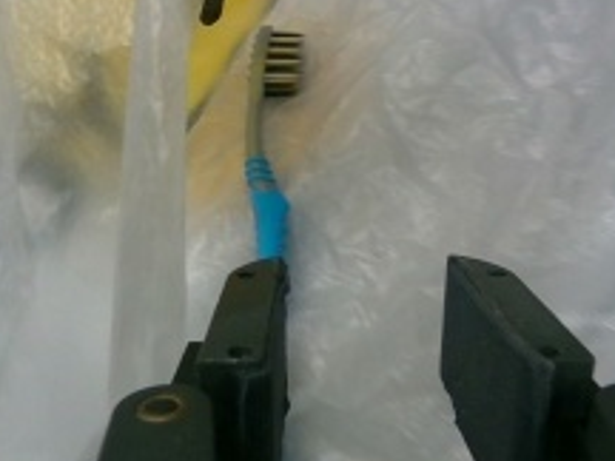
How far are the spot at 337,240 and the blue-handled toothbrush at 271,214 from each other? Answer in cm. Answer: 2.1
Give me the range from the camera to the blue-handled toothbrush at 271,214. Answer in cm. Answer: 18.4
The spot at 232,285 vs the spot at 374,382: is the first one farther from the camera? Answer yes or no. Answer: No
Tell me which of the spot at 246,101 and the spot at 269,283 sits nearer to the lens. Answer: spot at 269,283
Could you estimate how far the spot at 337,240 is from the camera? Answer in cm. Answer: 18.3
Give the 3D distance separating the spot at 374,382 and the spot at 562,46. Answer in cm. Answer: 12.2
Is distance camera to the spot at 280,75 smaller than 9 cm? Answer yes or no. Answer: No
